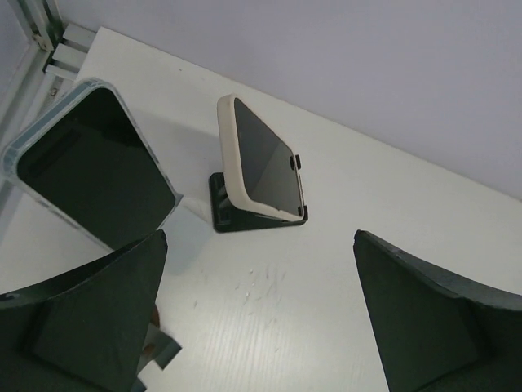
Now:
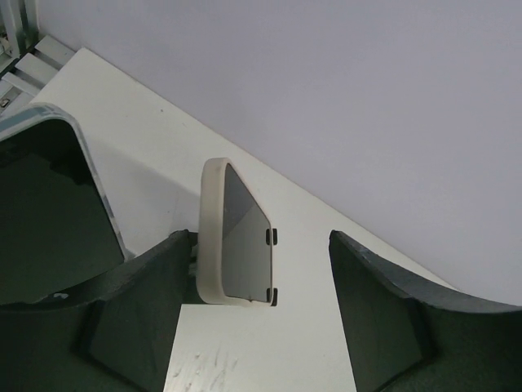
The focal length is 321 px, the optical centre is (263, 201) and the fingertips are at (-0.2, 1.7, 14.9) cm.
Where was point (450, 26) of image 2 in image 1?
out of view
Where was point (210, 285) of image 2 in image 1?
[237, 195]
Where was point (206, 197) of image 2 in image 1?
[223, 130]
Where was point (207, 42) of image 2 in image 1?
out of view
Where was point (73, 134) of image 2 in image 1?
[115, 98]
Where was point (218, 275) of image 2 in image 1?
[242, 188]
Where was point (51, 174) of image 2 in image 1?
[105, 141]
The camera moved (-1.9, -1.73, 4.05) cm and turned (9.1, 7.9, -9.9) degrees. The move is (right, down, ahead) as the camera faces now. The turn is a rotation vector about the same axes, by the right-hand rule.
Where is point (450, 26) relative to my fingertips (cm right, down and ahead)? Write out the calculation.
In image 1: out of view, so can't triangulate
Depth by eye ~ 21.1 cm
Right of the camera ~ 12.5 cm
Down from the camera ~ -11.6 cm
From the fingertips = (right, down, depth) - fingertips = (12.5, -11.6, 21.1) - (-0.2, 1.7, 14.9) = (12.7, -13.3, 6.2) cm
Between the fingers? no
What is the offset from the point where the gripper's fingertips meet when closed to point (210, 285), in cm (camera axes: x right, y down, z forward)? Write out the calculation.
In image 1: (237, 195)
Lens distortion: small
Without the rotation = (237, 195) rotated by (-9.1, -7.9, 9.9) degrees = (188, 238)
Disparity in y = 238 - 285 = -47 px
Pixels from centre = 238 - 201 = 37 px
Depth = (focal length * move down - pixels from centre * move ahead) / disparity = (321 * (-1.73) - 37 * 4.05) / (-47) = (-555.33 - 149.85) / (-47) = -705.18 / (-47) = 15.0 cm
Right of the camera = (x - centre x) * depth / focal length = (210 - 263) * 15.0 / 321 = -2.5 cm
Down from the camera = (y - centre y) * depth / focal length = (285 - 201) * 15.0 / 321 = 3.9 cm
From the fingertips = (right, down, depth) - fingertips = (-2.5, 3.9, 15.0) - (-0.2, 1.7, 14.9) = (-2.3, 2.2, 0.1) cm
Between the fingers? maybe
